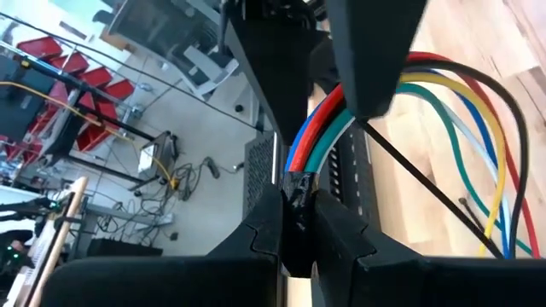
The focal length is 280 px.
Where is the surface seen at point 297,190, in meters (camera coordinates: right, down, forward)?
(0.007, 0.011, 0.093)

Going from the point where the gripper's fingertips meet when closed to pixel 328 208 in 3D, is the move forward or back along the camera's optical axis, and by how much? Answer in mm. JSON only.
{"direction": "back", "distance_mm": 23}

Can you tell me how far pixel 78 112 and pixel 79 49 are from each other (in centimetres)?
191.2

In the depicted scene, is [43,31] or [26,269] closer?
[26,269]

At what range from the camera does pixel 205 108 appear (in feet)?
9.302

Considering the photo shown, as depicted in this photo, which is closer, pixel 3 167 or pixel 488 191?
pixel 488 191

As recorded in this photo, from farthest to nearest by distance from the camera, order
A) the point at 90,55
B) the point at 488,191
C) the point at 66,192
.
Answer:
1. the point at 90,55
2. the point at 66,192
3. the point at 488,191

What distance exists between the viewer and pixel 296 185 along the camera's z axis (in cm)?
9.3

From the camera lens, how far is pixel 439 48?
0.404 meters

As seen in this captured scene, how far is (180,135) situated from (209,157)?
763 millimetres

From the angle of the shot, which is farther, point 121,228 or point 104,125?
point 104,125

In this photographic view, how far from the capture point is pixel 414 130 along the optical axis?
0.380m

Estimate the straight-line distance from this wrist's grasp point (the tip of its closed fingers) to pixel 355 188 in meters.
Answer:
0.308

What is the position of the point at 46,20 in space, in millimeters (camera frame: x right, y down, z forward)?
(-2839, -1683, 3394)

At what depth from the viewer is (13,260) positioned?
6.523 feet

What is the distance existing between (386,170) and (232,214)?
1624 millimetres

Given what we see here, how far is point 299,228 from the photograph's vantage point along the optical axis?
0.297 ft

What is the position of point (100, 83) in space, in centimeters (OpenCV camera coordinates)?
(-234.8, -98.3, 367.2)

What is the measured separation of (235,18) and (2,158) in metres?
4.420

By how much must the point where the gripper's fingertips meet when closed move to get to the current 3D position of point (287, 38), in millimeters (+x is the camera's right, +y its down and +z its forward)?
(-4, -80, 32)

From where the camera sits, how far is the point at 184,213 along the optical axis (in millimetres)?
2304

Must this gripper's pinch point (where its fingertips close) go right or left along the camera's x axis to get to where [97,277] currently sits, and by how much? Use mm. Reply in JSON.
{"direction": "left", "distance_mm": 32}

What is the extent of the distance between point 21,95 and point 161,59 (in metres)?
1.372

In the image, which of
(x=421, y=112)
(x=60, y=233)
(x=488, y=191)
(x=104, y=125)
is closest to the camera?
(x=488, y=191)

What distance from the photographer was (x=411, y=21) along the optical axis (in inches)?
3.13

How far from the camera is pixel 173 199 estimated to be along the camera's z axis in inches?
99.10

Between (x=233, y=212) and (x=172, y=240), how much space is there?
0.722 metres
